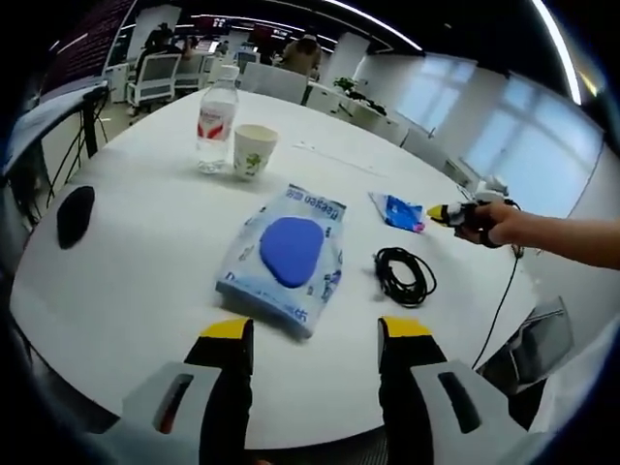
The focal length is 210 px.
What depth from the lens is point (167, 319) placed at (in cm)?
13.8

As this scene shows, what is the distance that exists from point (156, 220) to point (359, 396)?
12.08 inches

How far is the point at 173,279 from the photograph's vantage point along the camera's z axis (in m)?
0.166

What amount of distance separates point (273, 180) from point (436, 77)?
4225 mm

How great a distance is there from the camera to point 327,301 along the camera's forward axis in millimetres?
225

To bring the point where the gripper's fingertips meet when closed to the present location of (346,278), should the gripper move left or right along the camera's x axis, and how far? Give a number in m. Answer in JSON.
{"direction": "right", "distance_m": 0.041}

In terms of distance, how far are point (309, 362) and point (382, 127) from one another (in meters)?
3.453

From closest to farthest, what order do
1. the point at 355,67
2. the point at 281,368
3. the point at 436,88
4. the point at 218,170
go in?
the point at 281,368 < the point at 218,170 < the point at 436,88 < the point at 355,67

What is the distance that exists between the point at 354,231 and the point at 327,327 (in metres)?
0.177

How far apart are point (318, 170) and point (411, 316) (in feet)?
1.119

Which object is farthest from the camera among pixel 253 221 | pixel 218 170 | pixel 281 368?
pixel 218 170

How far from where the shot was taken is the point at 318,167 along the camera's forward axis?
1.486 feet

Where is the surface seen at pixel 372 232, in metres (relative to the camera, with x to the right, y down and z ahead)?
(0.100, 0.002, 0.356)

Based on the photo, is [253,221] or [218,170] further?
[218,170]

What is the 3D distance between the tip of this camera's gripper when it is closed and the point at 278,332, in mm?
80

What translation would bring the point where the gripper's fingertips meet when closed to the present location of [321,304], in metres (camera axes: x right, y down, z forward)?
(0.007, 0.028, 0.083)

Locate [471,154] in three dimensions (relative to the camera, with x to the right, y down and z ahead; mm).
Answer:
(2077, -1024, 2028)

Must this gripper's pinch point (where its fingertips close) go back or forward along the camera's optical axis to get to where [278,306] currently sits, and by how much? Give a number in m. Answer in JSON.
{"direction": "forward", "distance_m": 0.050}

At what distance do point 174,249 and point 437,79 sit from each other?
4.364 metres

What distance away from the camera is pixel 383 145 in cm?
93.5

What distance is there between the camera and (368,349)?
0.198 m

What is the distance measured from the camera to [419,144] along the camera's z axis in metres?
1.494

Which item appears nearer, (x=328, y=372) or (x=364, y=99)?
(x=328, y=372)

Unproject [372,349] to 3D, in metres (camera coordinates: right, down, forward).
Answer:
(0.064, 0.135, 0.199)

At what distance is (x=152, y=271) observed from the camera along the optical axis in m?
0.159

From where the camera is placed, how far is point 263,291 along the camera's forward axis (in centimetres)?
18.5

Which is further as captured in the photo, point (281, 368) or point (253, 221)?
point (253, 221)
